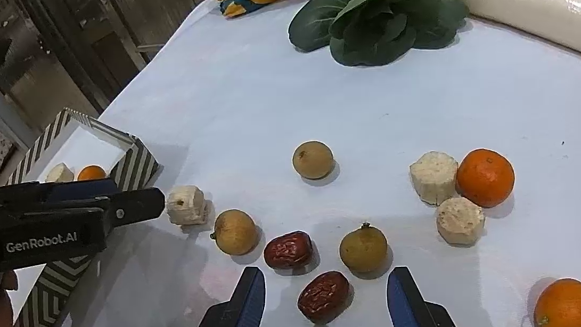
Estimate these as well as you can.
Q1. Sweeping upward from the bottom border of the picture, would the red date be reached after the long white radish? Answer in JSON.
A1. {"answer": "no"}

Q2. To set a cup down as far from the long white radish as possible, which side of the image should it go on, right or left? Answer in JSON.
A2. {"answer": "left"}

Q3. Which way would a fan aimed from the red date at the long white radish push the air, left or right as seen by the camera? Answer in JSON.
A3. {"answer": "right"}

